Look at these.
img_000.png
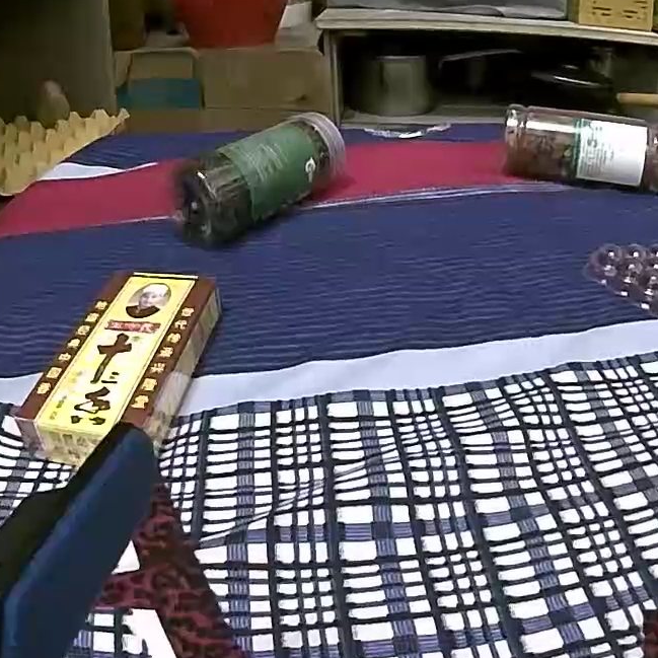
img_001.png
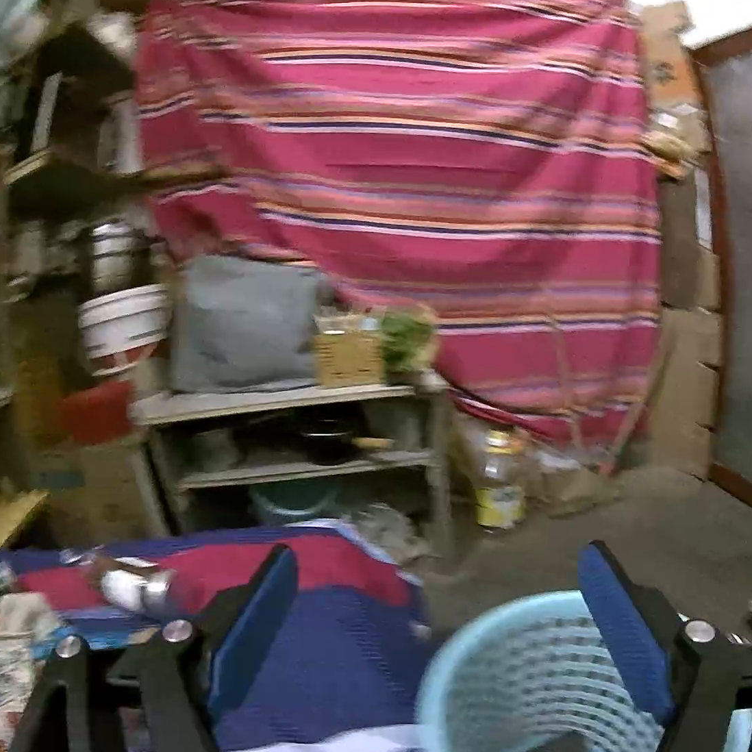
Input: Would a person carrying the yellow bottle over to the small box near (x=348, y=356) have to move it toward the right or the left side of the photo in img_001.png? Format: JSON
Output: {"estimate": "left"}
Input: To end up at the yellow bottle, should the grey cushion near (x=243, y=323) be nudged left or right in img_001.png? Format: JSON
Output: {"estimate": "right"}
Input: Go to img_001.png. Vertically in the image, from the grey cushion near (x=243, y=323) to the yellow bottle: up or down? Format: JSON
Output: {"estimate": "down"}
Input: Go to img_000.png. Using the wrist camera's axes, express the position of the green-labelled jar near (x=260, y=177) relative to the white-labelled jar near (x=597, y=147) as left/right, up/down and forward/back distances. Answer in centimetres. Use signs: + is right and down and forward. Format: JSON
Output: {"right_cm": -24.2, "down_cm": 3.3, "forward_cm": -7.0}
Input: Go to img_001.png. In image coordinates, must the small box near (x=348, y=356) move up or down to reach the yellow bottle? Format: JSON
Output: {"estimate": "down"}
